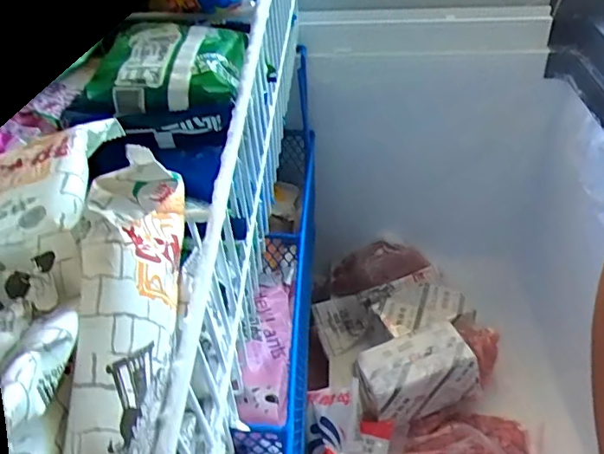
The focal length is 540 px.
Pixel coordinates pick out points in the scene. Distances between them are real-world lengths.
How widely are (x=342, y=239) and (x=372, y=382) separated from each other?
26.9 centimetres

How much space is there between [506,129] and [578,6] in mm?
159

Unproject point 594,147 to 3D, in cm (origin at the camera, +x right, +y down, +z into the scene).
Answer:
(30.1, -8.1, 55.4)

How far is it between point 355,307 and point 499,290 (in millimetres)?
188

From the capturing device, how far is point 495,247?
743mm

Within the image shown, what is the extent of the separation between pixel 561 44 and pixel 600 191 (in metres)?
0.185

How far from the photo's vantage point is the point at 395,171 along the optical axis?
2.521 feet

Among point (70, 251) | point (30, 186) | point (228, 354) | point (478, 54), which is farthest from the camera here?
point (478, 54)

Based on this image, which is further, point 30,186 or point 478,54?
point 478,54

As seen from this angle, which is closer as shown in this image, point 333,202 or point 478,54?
point 478,54

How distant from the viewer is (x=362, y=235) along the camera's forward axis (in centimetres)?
80.6

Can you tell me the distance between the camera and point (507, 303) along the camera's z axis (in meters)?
0.682

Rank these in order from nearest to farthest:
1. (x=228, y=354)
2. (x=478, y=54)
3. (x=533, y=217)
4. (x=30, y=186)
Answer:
(x=30, y=186) → (x=228, y=354) → (x=478, y=54) → (x=533, y=217)

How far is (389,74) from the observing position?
66.7 centimetres

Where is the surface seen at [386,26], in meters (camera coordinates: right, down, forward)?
(0.100, -0.238, 0.641)

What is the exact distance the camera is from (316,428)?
563mm

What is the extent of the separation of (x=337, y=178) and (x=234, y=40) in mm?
396

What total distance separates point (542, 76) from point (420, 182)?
212mm

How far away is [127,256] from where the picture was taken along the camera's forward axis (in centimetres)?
19.5

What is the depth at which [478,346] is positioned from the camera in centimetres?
63.7

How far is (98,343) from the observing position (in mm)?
181

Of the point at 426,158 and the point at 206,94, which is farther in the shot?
the point at 426,158

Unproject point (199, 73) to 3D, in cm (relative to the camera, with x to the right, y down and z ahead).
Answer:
(-6.2, -9.3, 32.7)
